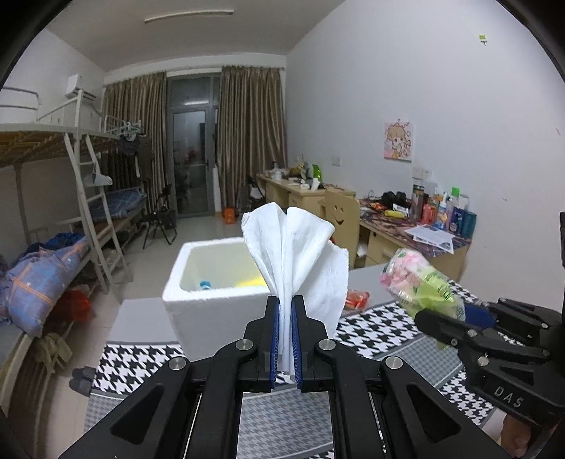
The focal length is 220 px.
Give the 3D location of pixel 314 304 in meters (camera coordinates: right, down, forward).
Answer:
(0.020, 0.037, 0.134)

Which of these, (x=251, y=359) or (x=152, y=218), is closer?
(x=251, y=359)

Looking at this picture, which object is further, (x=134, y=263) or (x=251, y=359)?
(x=134, y=263)

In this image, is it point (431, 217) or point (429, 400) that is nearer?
point (429, 400)

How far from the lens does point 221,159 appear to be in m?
3.316

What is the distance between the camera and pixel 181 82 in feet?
8.751

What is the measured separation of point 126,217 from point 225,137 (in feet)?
6.626

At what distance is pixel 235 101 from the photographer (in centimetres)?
300.5

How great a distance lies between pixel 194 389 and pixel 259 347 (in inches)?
1.28

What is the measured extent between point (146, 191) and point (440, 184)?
3.859 m

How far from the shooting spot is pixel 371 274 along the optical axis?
0.584 m

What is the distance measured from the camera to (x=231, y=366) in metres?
0.068

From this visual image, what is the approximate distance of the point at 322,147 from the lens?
96.14 inches

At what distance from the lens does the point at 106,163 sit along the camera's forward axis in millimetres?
2587

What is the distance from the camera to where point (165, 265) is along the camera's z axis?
2.084 metres

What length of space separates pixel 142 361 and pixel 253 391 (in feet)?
1.160

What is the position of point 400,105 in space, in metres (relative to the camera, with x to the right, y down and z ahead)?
(0.875, -1.058, 1.211)

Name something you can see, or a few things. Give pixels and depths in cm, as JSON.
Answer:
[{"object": "white foam box", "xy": [211, 300], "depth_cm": 22.8}, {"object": "folded white tissue", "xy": [296, 261], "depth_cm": 13.5}]
